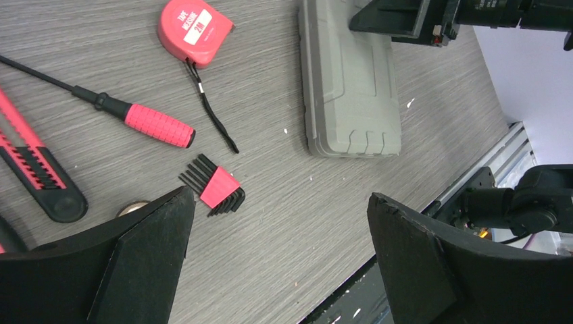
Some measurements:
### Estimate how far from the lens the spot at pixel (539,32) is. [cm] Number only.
55.3

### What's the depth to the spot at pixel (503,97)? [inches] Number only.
25.4

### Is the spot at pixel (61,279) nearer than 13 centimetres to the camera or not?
yes

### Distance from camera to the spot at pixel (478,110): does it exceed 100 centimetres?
no

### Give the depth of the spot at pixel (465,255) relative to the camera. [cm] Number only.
6.9

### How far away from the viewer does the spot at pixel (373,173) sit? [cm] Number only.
39.1

